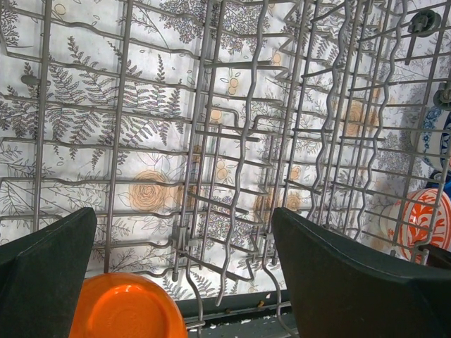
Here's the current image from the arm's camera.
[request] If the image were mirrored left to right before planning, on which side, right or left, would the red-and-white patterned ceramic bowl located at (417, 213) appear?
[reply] left
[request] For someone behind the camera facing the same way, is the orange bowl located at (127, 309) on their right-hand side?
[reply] no
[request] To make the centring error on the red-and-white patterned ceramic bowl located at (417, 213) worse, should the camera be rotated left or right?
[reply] left
